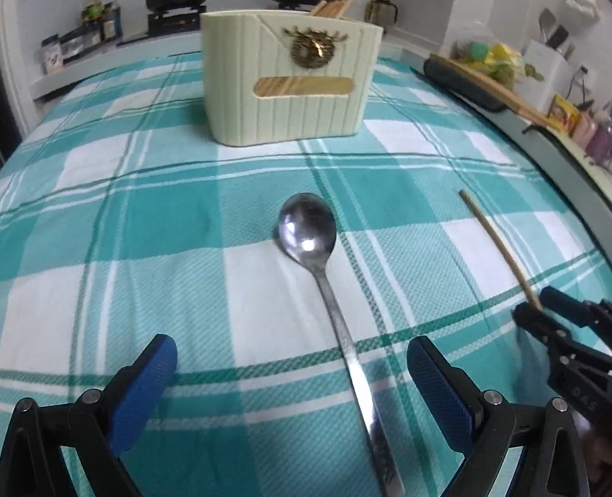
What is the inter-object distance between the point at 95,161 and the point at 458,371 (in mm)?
321

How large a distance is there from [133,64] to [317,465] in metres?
0.744

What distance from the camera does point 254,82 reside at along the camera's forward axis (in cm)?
19.2

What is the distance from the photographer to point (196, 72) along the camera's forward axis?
1.287ft

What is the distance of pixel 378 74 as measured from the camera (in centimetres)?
48.6

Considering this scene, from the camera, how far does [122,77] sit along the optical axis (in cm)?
39.1

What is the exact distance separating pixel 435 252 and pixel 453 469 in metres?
0.144

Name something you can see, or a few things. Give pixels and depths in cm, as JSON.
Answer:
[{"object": "cream utensil holder", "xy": [288, 79], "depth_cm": 20.1}, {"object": "steel spoon", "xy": [329, 303], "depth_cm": 14.7}]

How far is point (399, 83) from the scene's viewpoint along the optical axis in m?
0.468

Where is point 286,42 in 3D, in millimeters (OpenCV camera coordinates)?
(-13, -161, 172)

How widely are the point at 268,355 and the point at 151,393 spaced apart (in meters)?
0.061

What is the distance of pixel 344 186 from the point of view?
21.5 cm

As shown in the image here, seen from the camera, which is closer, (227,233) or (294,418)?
(294,418)

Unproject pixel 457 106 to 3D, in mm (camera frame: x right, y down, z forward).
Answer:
(319, -297, 462)

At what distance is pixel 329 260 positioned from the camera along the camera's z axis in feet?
0.546

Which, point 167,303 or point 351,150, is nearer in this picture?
point 167,303

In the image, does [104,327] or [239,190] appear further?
[239,190]

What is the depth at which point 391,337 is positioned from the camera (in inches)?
5.47
